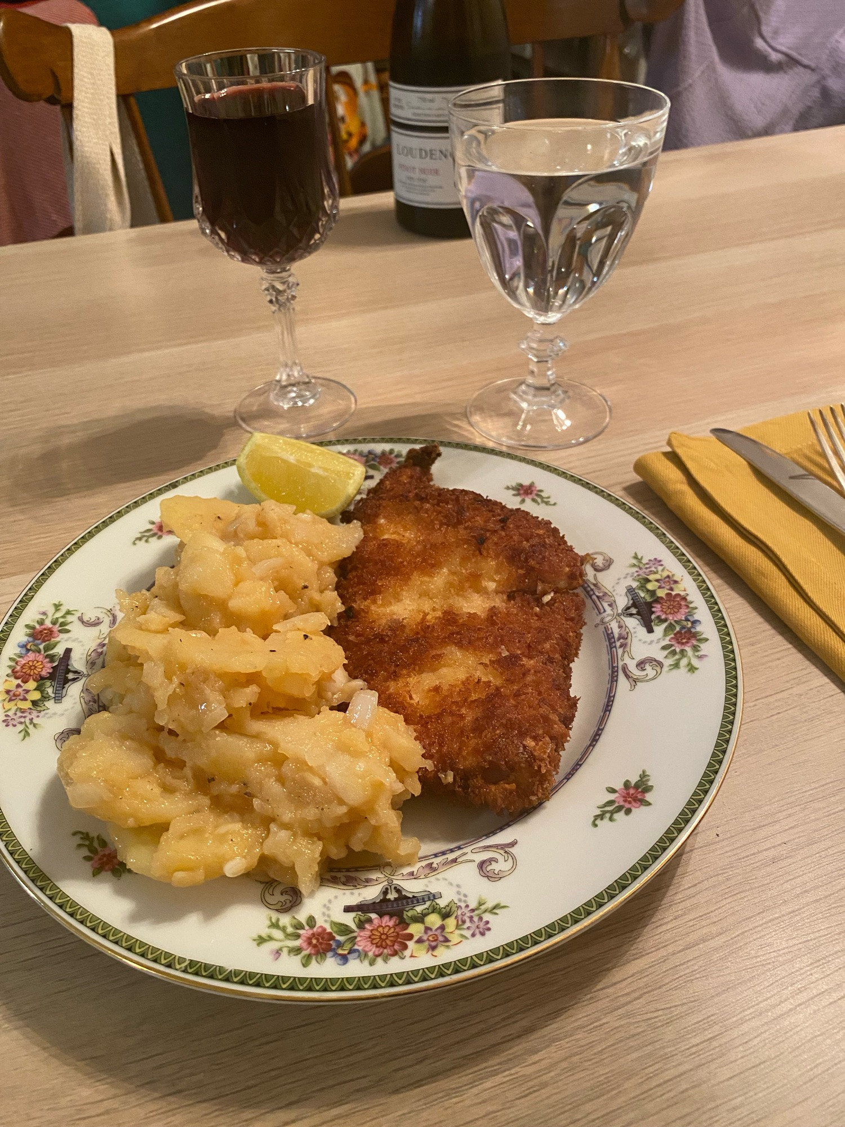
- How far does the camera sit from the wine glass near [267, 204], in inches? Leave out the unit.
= 19.6
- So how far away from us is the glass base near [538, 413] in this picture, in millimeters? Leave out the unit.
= 533
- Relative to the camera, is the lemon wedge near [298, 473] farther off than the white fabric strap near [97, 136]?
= no
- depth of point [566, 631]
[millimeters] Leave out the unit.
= 403
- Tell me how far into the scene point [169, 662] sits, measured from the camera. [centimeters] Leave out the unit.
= 35.1
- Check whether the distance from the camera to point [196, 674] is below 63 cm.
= yes
